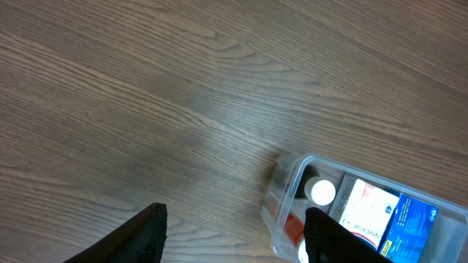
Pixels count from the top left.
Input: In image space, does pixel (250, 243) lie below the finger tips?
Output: Yes.
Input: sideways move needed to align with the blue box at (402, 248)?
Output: Right by 0.271 metres.
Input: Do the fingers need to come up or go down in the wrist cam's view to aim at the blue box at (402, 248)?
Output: Down.
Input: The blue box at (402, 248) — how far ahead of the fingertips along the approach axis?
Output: 0.188 metres.
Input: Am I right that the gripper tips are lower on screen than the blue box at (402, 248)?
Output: No.
